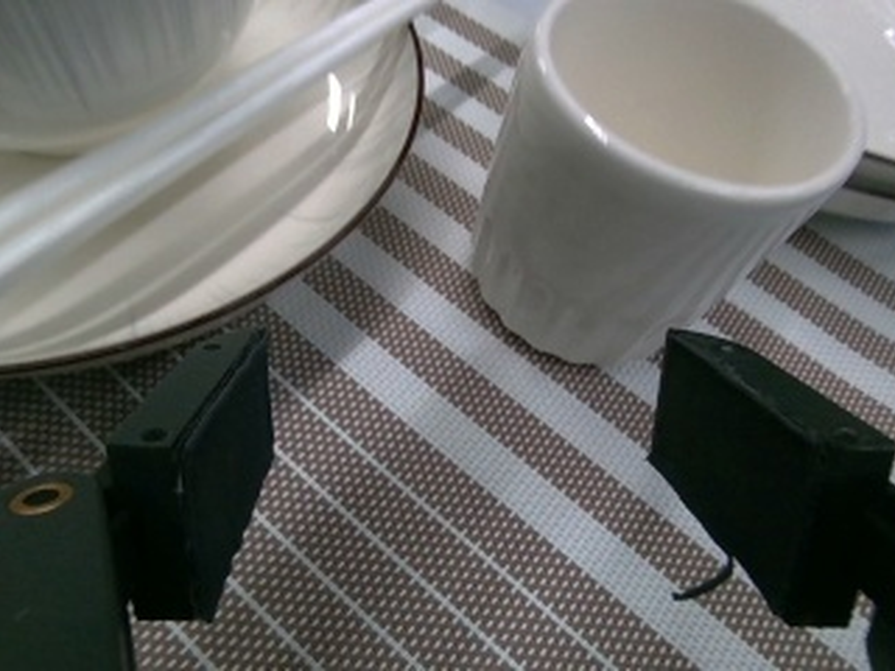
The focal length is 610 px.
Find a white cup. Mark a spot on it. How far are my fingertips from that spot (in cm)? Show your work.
Where the fingertips would meet: at (462, 376), depth ≈ 11.4 cm
White cup: at (681, 141), depth ≈ 14.8 cm
Ahead = object depth − fingertip depth = 14.8 − 11.4 = 3.4 cm
Right of the fingertips ≈ 5.6 cm
Down from the fingertips ≈ -5.5 cm
Distance = √(ahead² + right² + down²) = √(3.4² + 5.6² + (-5.5)²) = 8.6 cm
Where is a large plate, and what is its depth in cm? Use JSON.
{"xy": [230, 230], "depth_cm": 15.8}
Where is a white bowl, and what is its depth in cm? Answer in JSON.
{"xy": [34, 76], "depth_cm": 10.9}
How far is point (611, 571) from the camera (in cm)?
13.4
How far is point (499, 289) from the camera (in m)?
0.152
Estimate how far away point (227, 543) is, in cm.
7.9
